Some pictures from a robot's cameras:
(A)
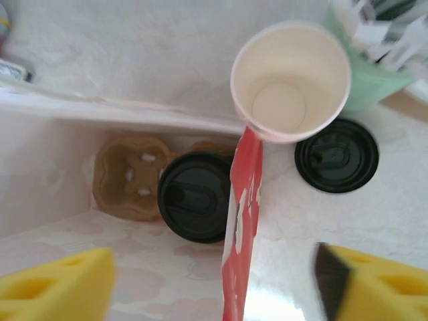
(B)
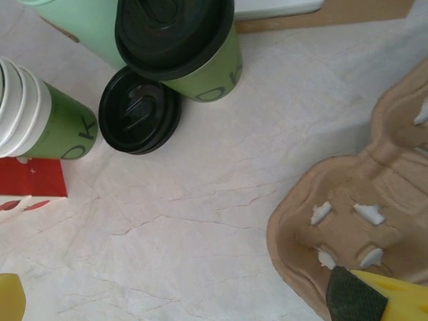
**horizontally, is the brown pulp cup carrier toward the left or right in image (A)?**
left

